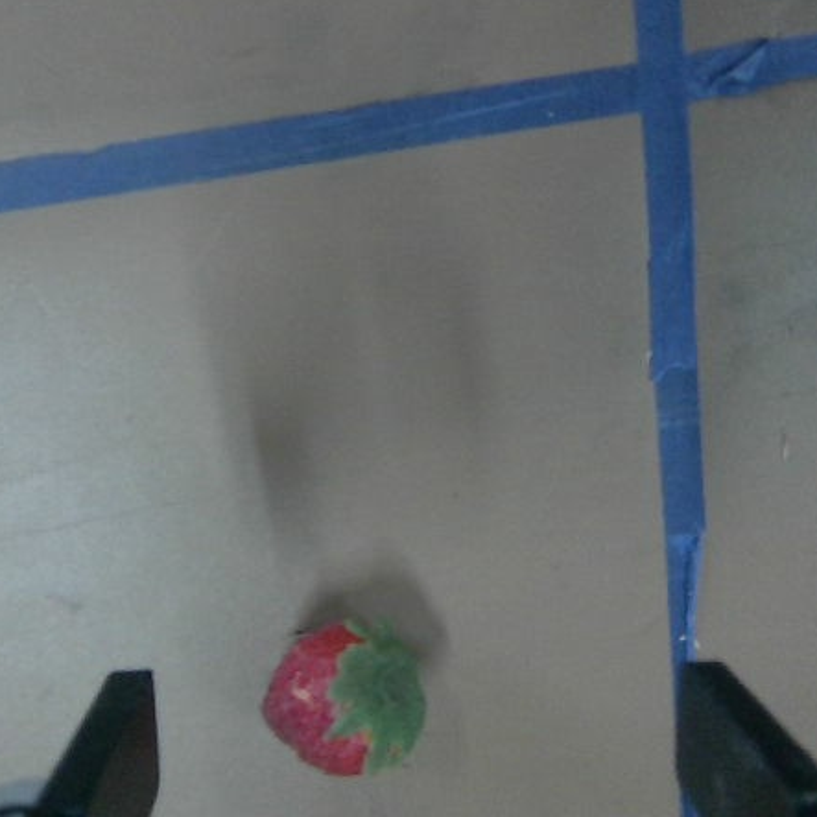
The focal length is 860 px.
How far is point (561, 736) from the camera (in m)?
0.209
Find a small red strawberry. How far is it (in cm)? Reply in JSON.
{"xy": [345, 701], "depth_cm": 17.5}
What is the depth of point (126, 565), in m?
0.192
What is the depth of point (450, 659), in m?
0.203
